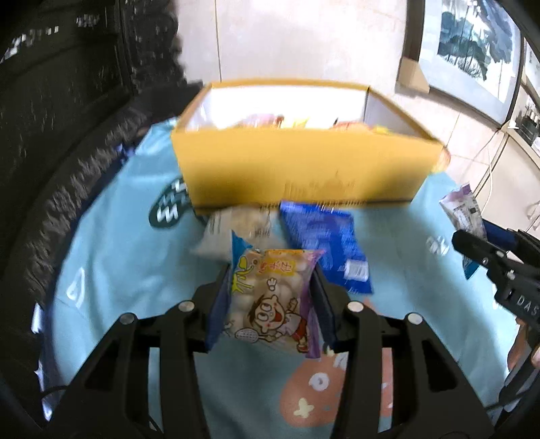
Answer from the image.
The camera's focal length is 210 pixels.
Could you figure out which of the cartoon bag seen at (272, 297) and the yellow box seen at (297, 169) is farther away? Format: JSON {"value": "yellow box"}
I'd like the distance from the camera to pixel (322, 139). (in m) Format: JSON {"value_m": 0.19}
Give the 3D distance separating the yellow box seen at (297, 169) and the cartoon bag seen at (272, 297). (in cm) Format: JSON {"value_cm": 15}
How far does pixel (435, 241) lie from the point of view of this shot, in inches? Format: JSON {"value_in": 9}
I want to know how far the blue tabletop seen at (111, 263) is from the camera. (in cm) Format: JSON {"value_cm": 21}
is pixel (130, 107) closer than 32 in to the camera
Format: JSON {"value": true}
